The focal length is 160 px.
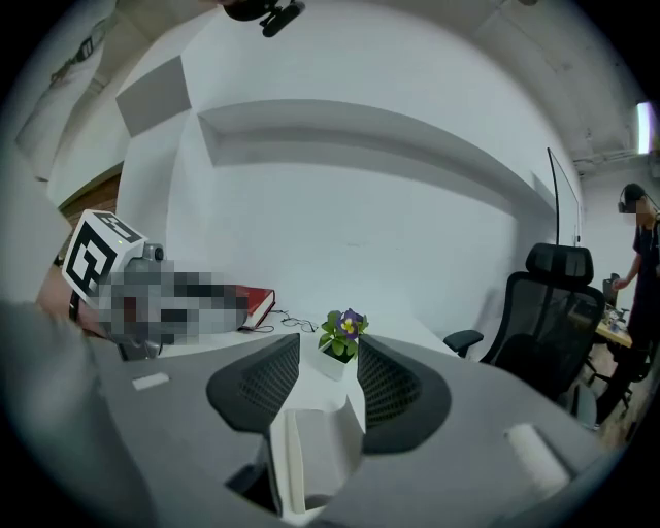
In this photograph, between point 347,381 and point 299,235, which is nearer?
point 347,381

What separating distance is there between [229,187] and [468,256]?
1094 mm

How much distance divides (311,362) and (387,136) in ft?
2.63

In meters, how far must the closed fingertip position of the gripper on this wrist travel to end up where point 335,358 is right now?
0.23

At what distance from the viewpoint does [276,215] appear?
545mm

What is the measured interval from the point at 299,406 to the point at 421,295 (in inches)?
24.17

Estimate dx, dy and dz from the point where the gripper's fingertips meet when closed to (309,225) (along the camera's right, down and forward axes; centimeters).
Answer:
(-6.2, -18.8, 44.9)

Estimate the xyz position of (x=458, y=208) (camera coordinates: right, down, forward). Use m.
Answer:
(0.583, -0.241, 0.563)

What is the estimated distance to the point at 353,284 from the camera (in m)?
0.59

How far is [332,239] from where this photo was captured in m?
0.57

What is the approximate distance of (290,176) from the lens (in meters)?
0.53

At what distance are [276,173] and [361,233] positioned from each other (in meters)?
0.39

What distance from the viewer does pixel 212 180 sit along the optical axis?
20.04 inches

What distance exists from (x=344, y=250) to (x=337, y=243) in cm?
3.5

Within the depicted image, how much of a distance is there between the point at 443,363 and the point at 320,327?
504 millimetres

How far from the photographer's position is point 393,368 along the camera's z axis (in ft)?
0.22

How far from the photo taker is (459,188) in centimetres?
54.8

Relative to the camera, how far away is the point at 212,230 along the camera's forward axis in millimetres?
540

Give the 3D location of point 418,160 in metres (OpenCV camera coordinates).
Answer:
(0.369, -0.422, 0.526)

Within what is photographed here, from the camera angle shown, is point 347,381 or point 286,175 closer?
point 347,381

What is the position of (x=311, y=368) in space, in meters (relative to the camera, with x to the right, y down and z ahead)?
(-0.040, 0.255, 0.330)

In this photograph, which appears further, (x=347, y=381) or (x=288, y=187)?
(x=288, y=187)

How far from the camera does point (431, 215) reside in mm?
564

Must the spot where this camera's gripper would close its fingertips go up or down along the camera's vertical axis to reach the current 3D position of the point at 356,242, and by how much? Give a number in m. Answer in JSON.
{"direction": "up", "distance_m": 0.126}

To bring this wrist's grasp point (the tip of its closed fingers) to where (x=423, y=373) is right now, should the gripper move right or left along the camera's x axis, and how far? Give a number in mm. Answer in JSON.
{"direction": "right", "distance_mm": 48}
